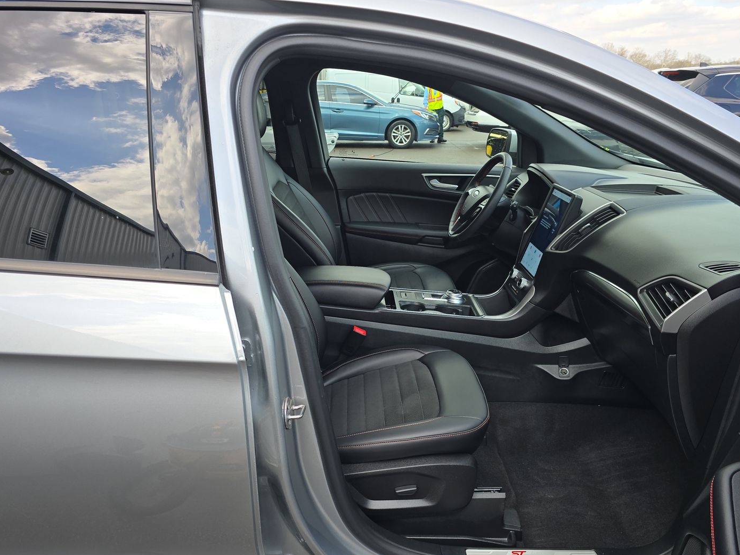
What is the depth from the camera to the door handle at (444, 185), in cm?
244.6
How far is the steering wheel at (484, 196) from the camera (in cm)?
215.5
